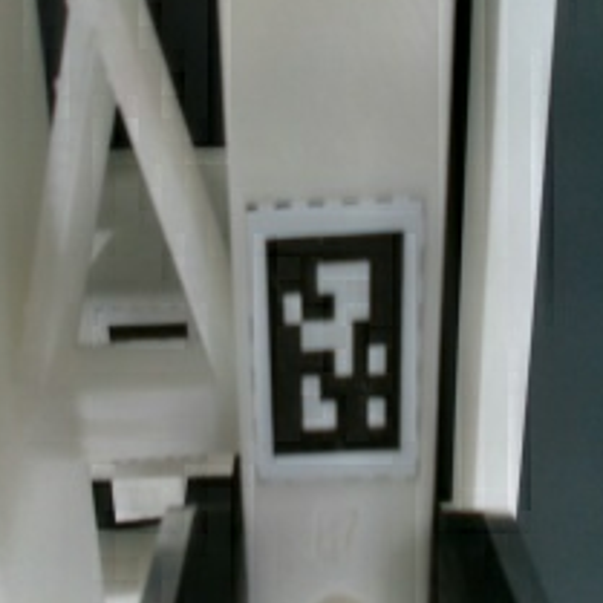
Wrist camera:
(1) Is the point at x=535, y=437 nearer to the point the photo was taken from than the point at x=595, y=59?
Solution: no
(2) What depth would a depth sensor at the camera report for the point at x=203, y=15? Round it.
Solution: 20 cm
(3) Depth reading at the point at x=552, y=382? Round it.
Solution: 23 cm
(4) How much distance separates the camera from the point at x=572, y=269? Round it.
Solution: 22 cm
